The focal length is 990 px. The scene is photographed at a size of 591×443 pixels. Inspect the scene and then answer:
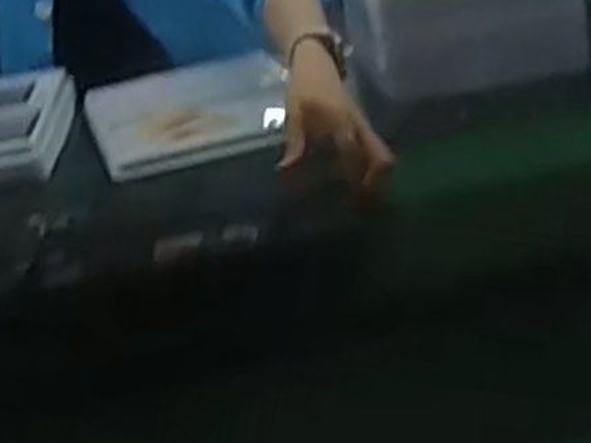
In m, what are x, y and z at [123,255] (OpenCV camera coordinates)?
(-0.136, 0.027, 0.818)

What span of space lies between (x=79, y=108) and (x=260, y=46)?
0.246 metres

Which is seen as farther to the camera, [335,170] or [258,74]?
[258,74]

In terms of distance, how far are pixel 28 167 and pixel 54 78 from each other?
0.285 metres

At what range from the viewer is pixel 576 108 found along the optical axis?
1.101 m

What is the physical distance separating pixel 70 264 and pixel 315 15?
441mm

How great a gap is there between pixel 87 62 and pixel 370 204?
611 millimetres

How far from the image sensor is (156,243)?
83.1cm

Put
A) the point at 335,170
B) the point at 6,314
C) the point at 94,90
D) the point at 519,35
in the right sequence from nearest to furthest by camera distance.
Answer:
1. the point at 6,314
2. the point at 335,170
3. the point at 519,35
4. the point at 94,90

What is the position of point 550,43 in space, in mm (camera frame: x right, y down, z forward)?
(283, -199, 1083)

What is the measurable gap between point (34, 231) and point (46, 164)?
0.570ft

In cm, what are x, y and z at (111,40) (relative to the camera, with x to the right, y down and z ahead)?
(-23.5, -23.4, 133.0)

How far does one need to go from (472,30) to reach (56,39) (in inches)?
21.56

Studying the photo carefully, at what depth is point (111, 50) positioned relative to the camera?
1.334 m

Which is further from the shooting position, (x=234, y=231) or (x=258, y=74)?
(x=258, y=74)

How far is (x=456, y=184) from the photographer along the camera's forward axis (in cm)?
113.4

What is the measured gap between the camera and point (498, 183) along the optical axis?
3.711 feet

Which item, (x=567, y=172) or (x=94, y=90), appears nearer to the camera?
(x=567, y=172)

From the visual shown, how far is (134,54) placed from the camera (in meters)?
1.337

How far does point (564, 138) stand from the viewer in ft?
3.638

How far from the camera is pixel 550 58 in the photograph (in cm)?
108.9

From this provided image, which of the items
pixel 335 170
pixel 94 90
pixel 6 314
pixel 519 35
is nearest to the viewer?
pixel 6 314

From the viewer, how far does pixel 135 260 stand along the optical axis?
81.1 cm
